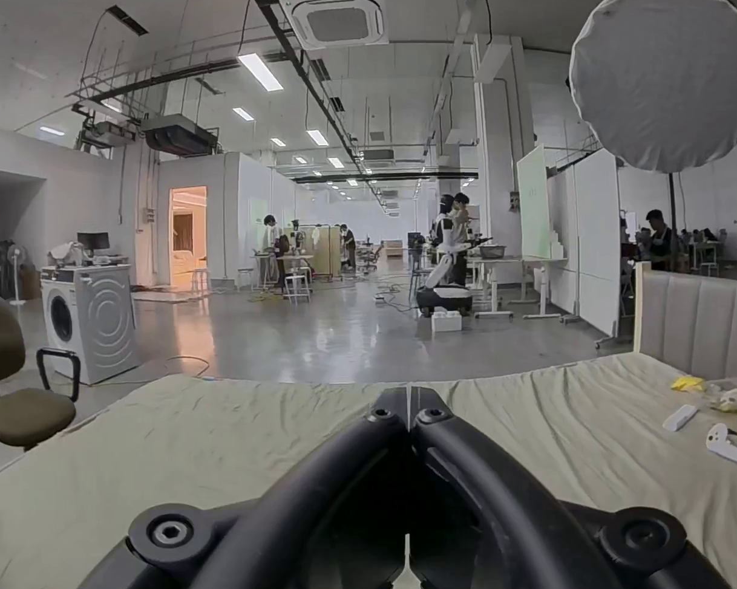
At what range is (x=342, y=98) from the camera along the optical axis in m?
7.66

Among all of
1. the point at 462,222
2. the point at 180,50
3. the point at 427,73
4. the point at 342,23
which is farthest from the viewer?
the point at 427,73

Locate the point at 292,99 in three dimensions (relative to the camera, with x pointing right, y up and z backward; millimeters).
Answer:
(-1818, 4298, -6812)

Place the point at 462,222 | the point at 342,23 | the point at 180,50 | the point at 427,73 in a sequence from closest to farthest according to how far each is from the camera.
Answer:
the point at 342,23 < the point at 462,222 < the point at 180,50 < the point at 427,73

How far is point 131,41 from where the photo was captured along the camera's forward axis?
4.61 metres

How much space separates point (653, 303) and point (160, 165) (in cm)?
899.9

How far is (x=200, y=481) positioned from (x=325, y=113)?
6995 mm

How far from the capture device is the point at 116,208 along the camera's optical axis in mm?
6234

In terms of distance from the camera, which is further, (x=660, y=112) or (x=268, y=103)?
(x=268, y=103)

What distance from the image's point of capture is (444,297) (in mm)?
4148

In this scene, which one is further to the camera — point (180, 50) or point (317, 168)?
point (317, 168)

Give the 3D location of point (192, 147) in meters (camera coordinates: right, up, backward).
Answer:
(-3.922, 3.016, -6.474)

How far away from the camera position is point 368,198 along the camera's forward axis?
7583 mm

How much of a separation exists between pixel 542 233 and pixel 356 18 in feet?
10.85

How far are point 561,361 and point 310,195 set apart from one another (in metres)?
6.68

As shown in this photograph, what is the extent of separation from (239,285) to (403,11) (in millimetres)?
6274

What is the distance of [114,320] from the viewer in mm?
2224

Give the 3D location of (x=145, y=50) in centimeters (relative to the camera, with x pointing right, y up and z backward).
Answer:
(-486.1, 473.2, -497.5)

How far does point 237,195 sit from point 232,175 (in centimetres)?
51.0

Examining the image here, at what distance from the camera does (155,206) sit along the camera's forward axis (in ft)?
22.83

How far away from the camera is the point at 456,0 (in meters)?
4.27

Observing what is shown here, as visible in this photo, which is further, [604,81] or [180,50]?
[180,50]

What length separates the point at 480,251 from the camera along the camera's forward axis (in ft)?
13.89
